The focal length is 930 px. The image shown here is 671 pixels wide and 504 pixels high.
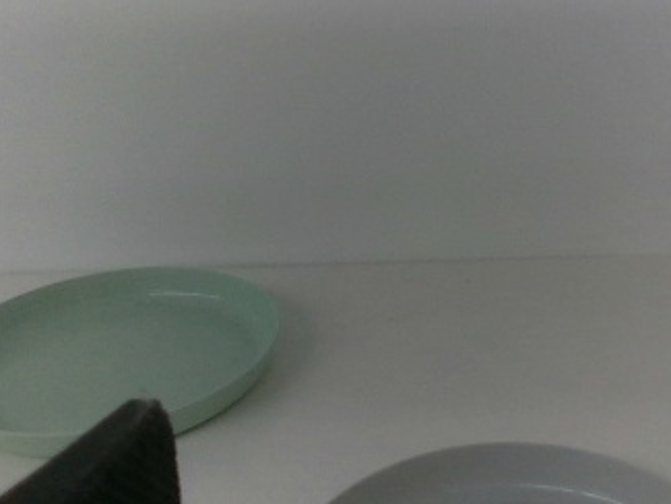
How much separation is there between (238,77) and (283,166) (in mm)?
68

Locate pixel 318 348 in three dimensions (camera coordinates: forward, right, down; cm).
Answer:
(55.1, -0.9, 5.6)

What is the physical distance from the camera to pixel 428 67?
607mm

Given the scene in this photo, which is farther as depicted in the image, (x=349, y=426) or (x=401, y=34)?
(x=401, y=34)

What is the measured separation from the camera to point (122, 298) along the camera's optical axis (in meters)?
0.609

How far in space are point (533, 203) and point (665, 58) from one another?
0.428 ft

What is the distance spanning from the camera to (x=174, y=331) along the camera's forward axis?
0.575m

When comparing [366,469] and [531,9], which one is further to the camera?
[531,9]

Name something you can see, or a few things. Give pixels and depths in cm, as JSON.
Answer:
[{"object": "green bowl", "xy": [106, 356], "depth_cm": 54.5}]

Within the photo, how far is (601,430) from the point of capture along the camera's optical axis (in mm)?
458

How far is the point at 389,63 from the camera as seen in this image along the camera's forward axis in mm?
608

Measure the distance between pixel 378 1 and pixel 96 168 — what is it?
0.223 metres

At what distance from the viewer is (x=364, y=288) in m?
0.620

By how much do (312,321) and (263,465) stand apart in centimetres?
14.3

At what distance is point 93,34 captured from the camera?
24.09 inches

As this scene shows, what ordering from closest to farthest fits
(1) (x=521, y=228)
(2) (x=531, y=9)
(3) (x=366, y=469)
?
(3) (x=366, y=469), (2) (x=531, y=9), (1) (x=521, y=228)

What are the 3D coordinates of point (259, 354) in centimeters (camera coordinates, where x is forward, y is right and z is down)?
(53.5, -4.3, 5.7)

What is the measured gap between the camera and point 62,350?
55.5 cm
